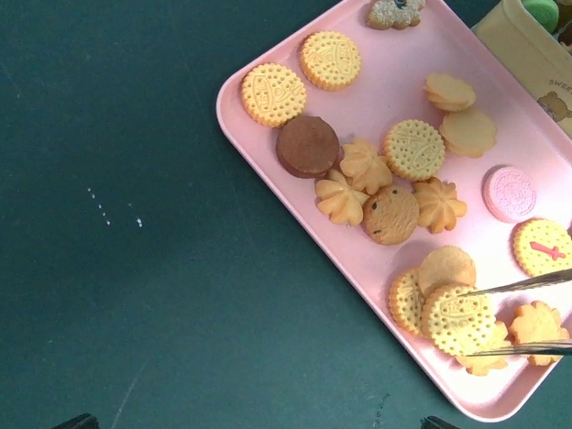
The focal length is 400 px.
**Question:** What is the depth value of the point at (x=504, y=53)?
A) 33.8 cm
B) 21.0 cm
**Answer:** A) 33.8 cm

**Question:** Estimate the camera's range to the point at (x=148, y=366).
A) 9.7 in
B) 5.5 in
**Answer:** A) 9.7 in

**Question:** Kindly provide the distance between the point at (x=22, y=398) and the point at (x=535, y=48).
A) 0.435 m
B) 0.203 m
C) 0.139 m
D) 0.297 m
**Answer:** A) 0.435 m

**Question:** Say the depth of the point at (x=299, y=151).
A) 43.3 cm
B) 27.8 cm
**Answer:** B) 27.8 cm

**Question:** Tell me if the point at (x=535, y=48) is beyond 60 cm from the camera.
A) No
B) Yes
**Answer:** A) No

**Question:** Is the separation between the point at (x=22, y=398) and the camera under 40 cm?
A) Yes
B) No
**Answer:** A) Yes

